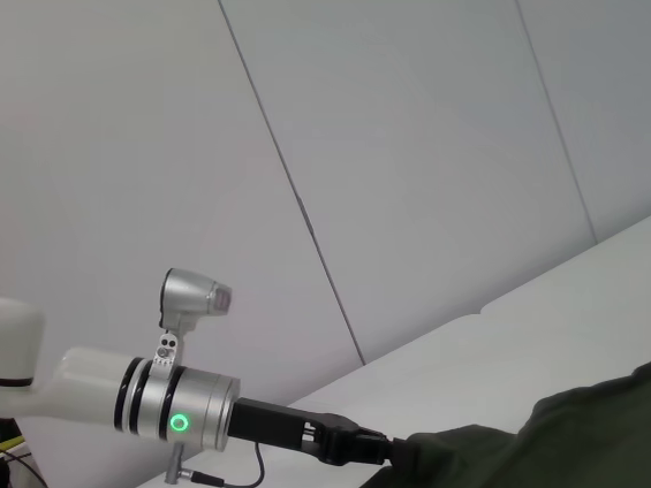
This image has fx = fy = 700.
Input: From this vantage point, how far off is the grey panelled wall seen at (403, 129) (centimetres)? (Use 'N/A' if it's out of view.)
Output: 90.5cm
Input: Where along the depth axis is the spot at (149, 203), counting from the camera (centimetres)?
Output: 81.0cm
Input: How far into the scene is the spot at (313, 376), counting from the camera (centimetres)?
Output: 89.2cm
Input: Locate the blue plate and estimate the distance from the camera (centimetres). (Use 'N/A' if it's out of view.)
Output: N/A
